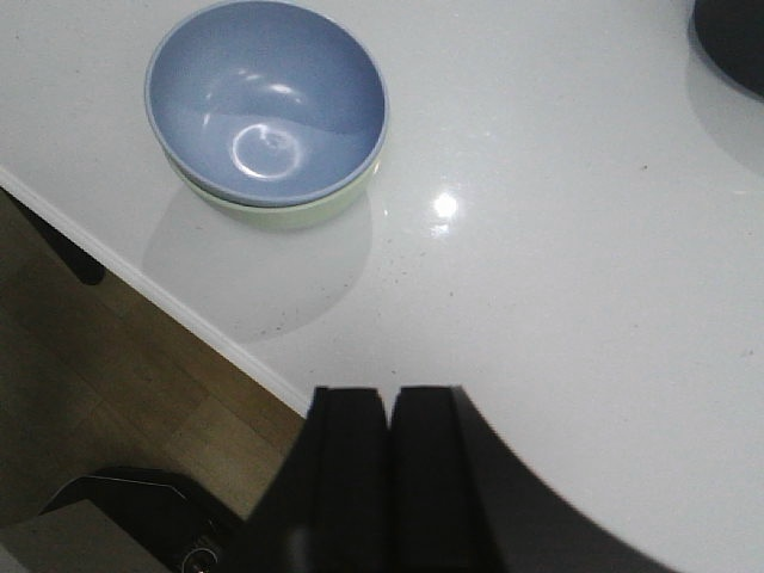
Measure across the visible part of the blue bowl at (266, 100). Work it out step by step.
Actual size ≈ 12.9 cm
Opposite edges: (146, 104), (387, 104)
Size in the image = 387 − 146 = 241 px
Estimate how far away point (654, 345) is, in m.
0.336
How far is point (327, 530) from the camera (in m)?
0.074
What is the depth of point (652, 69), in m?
0.430
